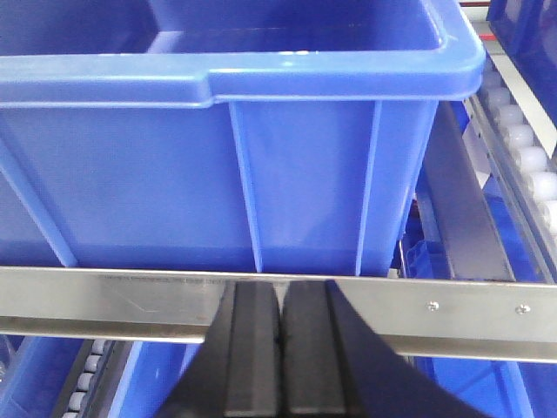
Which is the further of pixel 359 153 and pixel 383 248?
pixel 383 248

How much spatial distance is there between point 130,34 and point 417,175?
1.622ft

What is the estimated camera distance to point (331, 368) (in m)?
0.079

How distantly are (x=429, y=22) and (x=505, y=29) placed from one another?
43.3cm

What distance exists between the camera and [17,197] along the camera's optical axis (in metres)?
0.267

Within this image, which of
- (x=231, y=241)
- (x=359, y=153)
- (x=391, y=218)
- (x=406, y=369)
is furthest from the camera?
(x=231, y=241)

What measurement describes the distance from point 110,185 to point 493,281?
24.9 cm

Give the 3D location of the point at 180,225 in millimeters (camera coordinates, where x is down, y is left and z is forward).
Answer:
(20, 62, 277)

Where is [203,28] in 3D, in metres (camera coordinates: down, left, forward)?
(-0.243, 0.109, 0.632)

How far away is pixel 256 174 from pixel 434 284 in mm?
143

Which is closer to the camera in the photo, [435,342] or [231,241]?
[231,241]

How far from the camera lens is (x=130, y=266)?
1.029 feet

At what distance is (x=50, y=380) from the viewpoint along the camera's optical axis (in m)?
0.758

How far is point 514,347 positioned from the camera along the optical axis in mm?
312

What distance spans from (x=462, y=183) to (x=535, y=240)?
7.6cm

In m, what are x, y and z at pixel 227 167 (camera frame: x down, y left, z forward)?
(-0.015, 0.028, 0.239)

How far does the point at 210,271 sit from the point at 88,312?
104 millimetres

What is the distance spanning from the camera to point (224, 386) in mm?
73

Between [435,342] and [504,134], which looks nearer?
[435,342]

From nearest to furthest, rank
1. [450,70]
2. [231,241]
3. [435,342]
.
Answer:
[450,70] → [231,241] → [435,342]

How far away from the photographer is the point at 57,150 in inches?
9.42

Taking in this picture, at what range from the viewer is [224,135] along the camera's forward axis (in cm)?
22.2

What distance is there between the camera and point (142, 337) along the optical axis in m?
0.338
